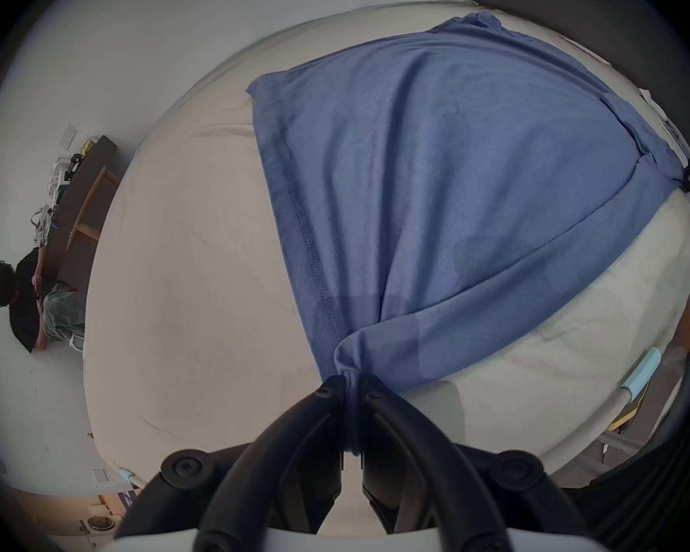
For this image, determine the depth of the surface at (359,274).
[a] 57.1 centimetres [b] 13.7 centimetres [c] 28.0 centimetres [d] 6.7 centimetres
b
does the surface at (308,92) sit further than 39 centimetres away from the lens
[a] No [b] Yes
a
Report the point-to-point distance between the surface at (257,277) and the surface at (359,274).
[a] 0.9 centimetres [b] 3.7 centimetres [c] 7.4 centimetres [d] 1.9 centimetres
c
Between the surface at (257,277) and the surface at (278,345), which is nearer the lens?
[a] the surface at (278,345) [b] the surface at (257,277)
a
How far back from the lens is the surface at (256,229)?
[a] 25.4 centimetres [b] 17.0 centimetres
b
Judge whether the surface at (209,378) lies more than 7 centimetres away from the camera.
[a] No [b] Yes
b
